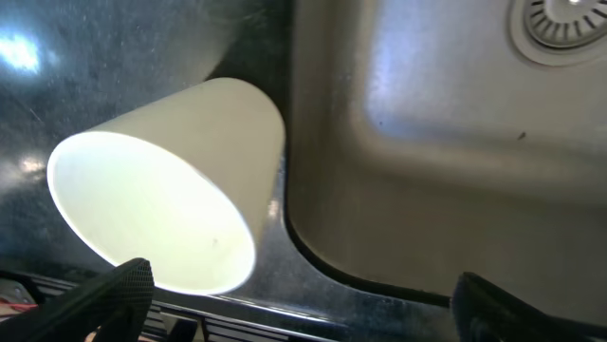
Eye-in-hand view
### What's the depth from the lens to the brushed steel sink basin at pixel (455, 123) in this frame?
0.187m from the camera.

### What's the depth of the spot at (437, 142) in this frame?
0.195m from the camera.

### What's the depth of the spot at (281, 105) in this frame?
0.178m from the camera.

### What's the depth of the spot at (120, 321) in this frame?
0.082m from the camera.

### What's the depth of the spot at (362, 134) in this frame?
0.196m from the camera.

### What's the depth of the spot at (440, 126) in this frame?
0.189m from the camera.

